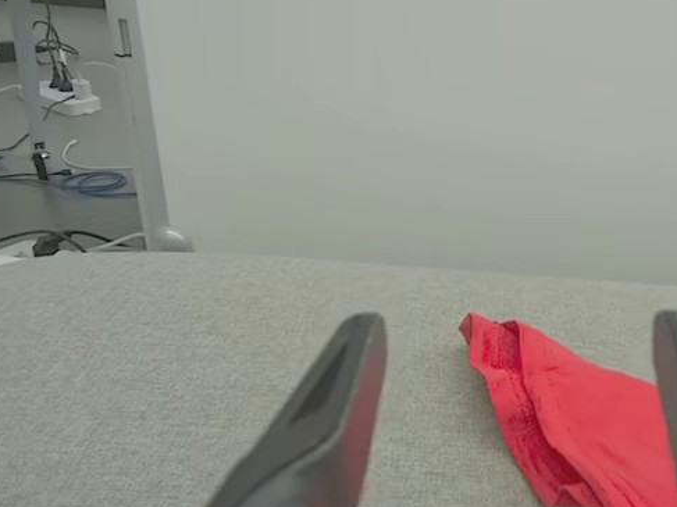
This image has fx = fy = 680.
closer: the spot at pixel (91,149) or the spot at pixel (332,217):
The spot at pixel (332,217)
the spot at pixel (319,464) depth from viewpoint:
7.9 cm
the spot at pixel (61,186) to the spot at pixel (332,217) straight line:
96.1 cm
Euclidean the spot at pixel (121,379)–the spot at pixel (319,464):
30.9 cm
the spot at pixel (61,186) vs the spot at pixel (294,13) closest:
The spot at pixel (294,13)
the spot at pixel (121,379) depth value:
36.7 cm
